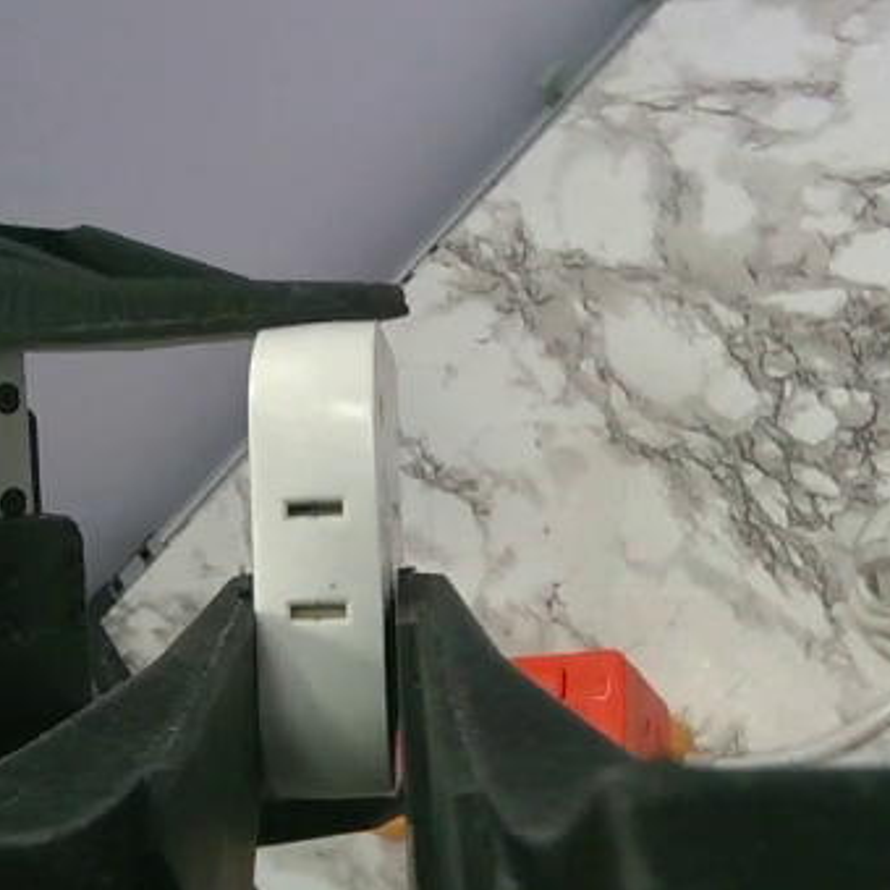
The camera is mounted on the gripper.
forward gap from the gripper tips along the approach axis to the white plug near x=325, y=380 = 11 millimeters.
